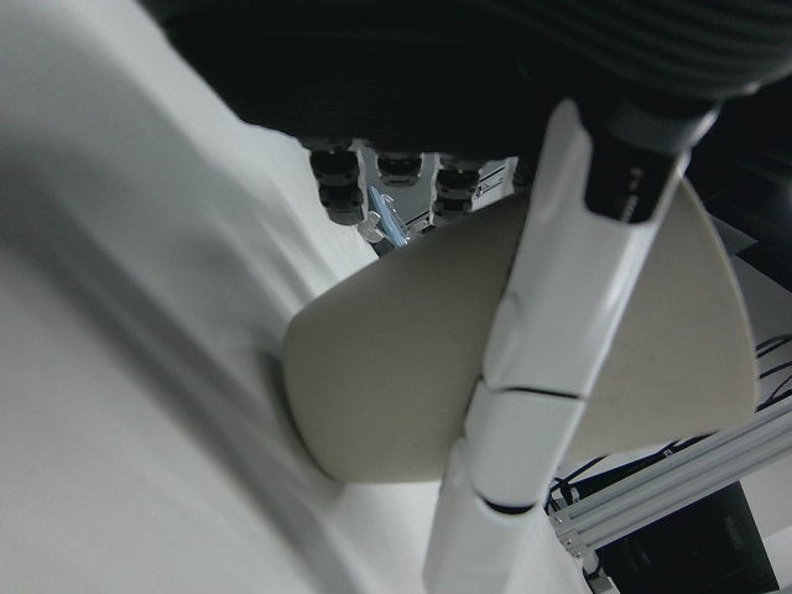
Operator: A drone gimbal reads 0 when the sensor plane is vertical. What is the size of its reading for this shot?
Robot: 7°.
